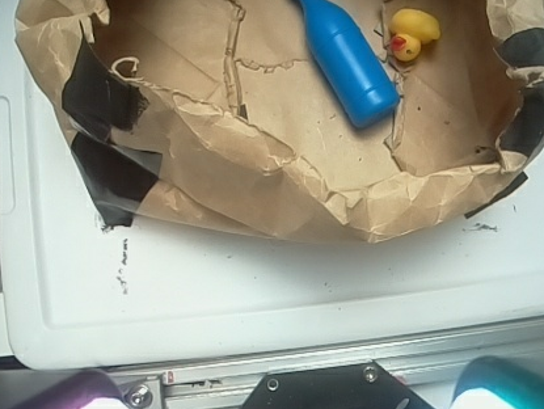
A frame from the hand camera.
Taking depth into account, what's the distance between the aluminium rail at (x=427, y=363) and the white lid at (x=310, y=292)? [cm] 9.0 centimetres
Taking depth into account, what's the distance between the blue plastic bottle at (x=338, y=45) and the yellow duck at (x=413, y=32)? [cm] 5.0 centimetres
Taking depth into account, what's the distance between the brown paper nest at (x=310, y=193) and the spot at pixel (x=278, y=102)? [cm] 13.3 centimetres
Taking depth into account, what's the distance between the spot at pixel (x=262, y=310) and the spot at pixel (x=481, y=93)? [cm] 20.7 centimetres
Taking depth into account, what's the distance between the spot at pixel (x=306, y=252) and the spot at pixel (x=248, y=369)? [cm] 8.5 centimetres
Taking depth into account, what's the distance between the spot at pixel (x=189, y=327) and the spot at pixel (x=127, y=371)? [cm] 5.1 centimetres
